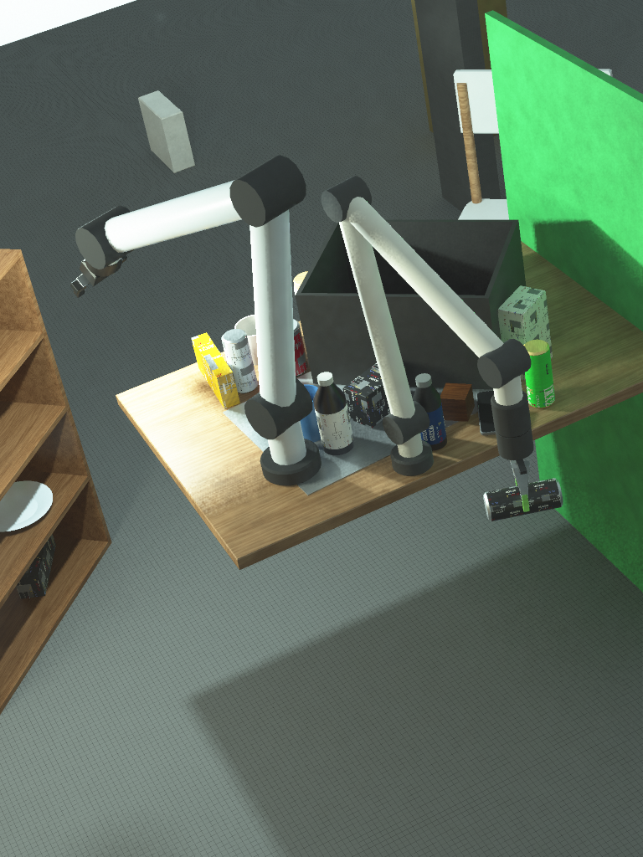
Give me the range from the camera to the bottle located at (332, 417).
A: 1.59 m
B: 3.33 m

B

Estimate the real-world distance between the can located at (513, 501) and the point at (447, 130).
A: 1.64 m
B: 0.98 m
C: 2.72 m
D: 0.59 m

C

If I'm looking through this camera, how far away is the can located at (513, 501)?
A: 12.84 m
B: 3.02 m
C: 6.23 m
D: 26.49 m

B

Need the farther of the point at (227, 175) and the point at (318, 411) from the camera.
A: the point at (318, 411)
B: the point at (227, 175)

B

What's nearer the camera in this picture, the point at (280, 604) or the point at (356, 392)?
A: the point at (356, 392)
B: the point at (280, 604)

A

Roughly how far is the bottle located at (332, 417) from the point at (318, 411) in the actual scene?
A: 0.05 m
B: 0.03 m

B

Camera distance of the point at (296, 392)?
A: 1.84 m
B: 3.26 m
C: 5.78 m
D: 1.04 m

B

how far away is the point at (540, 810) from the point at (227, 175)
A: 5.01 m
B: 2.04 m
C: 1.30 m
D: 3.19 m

D

